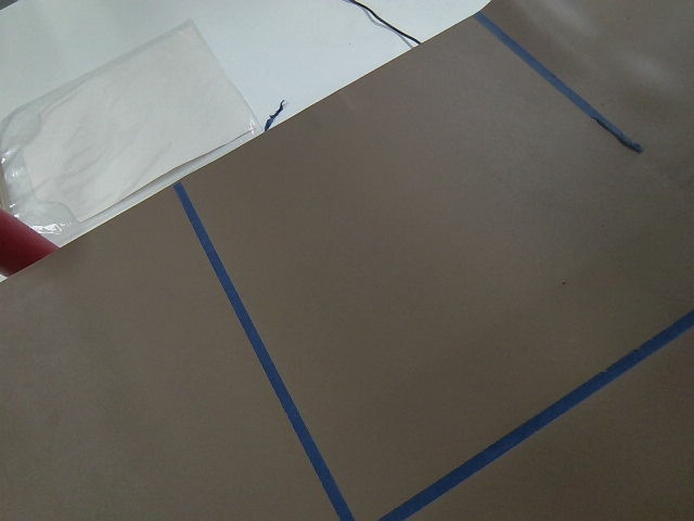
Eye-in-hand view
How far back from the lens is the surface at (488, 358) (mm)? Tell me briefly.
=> The surface at (488, 358) is at a depth of 422 millimetres.
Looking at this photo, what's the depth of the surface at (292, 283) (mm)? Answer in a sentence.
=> The estimated depth of the surface at (292, 283) from the camera is 481 millimetres.
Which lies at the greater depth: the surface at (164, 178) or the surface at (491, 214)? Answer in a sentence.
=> For the surface at (164, 178) versus the surface at (491, 214), the deeper object is the surface at (164, 178).
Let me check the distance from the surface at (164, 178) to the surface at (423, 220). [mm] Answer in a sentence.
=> The real-world distance between the surface at (164, 178) and the surface at (423, 220) is approximately 398 millimetres.
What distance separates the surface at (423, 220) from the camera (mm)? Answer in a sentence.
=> From where the picture was taken, the surface at (423, 220) is about 487 millimetres away.
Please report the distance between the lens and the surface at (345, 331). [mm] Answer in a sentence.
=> Seen from the camera, the surface at (345, 331) lies at a depth of 452 millimetres.
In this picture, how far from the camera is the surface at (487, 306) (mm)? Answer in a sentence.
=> From the viewpoint of this photo, the surface at (487, 306) is 441 millimetres away.
